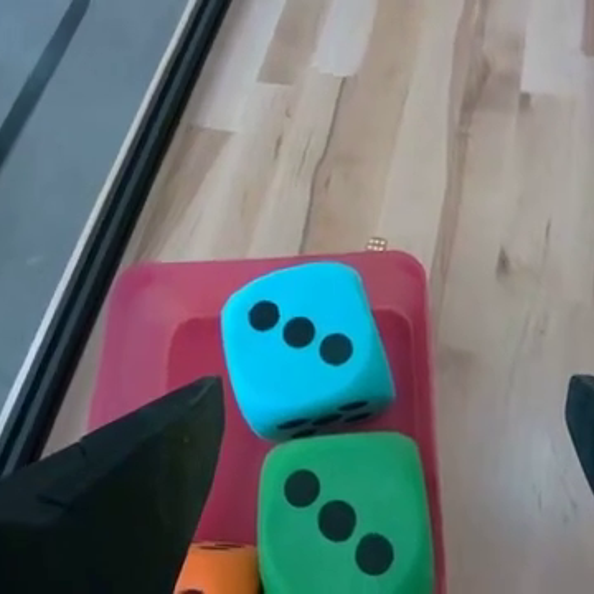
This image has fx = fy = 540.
- vertical gripper jog to the green die near [344, 518] in wrist frame: Down by 11.9 cm
- hand move to the orange die near [220, 570]: Left by 6.9 cm, down by 14.0 cm and forward by 8.7 cm
- the green die near [344, 518] left-right relation to gripper: Left
- the green die near [344, 518] forward separation from fingertips along the gripper's pointing direction: 9.6 cm
